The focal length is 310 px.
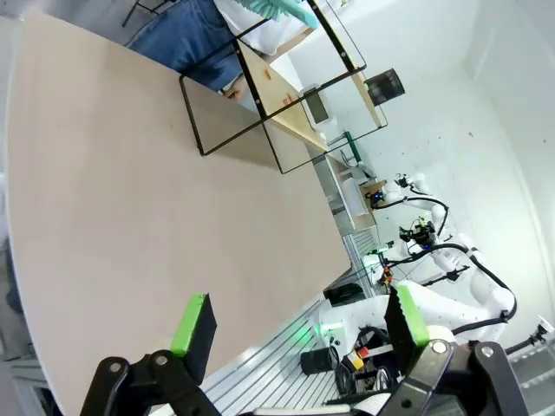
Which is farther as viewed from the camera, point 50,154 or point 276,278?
point 276,278

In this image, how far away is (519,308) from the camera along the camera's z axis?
9.652 ft

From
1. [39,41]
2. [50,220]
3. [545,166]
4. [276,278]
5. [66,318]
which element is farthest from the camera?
[545,166]

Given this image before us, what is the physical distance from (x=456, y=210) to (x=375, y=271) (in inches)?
73.27

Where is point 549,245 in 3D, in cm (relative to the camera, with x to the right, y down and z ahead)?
(312.0, 38.0, 264.2)

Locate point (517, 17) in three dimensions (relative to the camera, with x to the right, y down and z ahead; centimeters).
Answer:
(180.3, -147.1, 152.6)

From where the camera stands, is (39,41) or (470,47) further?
(470,47)

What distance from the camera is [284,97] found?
0.725 m

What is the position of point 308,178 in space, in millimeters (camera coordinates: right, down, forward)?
(116, -131, 1213)

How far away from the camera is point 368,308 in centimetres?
105.8

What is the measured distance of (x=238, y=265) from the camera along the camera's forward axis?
23.02 inches

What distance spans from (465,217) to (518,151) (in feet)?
3.347

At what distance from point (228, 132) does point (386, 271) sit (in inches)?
75.18

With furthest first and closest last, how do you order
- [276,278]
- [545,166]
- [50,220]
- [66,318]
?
[545,166], [276,278], [50,220], [66,318]

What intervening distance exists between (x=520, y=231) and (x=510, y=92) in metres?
1.643

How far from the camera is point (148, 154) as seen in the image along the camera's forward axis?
47.9cm

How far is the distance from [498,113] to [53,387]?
13.263 feet

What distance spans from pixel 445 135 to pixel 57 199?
12.743ft

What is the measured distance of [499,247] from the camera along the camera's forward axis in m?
3.071

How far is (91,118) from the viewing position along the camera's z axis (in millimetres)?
388

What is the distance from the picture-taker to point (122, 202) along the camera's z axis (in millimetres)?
396

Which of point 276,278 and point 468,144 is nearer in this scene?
point 276,278

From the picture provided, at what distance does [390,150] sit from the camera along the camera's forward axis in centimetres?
363.4
